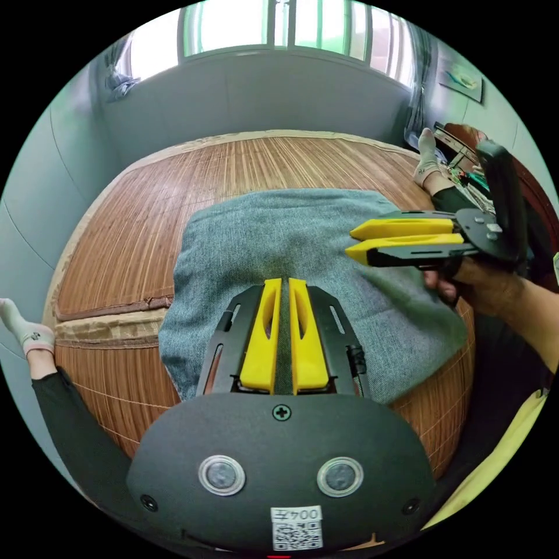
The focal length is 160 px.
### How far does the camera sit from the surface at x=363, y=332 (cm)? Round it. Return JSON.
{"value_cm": 14}

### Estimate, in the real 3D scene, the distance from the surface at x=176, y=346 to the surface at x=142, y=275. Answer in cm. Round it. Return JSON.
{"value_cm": 17}

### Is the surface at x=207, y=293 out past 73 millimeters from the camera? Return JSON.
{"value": true}

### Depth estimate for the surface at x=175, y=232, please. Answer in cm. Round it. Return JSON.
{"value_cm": 25}

